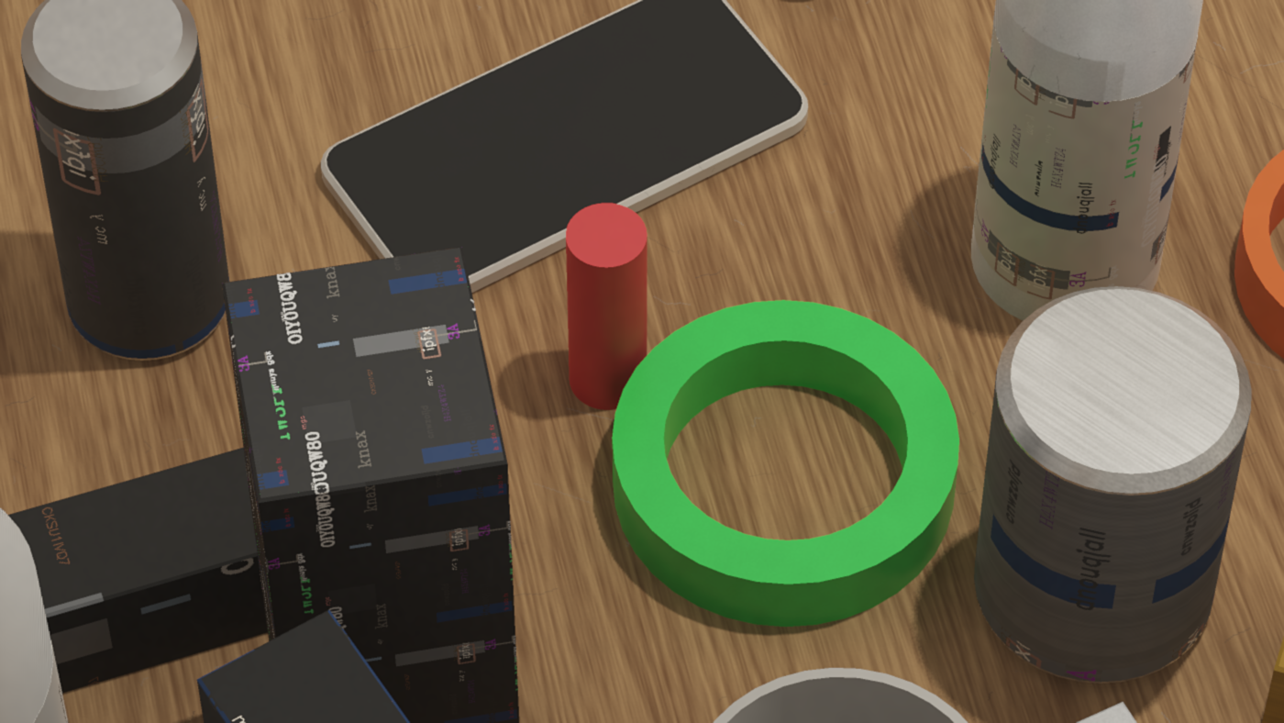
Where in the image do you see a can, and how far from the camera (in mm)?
(127, 172), 1295 mm

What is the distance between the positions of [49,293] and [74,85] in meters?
0.138

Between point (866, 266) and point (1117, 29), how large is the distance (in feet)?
0.528

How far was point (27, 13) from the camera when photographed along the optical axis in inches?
57.66

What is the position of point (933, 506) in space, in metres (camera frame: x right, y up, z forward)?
(0.089, -0.044, 1.315)

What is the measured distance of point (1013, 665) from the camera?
130.9 centimetres

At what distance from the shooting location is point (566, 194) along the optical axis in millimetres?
1407

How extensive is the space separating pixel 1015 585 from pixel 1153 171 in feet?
0.470

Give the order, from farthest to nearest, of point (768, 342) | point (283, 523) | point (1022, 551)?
point (768, 342)
point (1022, 551)
point (283, 523)

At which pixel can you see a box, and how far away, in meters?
[381, 474], 1.101 meters

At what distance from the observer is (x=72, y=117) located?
127.7cm

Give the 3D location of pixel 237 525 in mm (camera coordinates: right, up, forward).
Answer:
(-122, -49, 1287)

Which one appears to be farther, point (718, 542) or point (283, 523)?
point (718, 542)

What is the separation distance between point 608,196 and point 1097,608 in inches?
9.39

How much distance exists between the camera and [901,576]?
131.8cm

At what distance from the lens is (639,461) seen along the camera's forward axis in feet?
4.346

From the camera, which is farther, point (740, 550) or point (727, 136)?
point (727, 136)

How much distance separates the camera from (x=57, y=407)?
1366mm

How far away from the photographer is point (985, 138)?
1347 millimetres
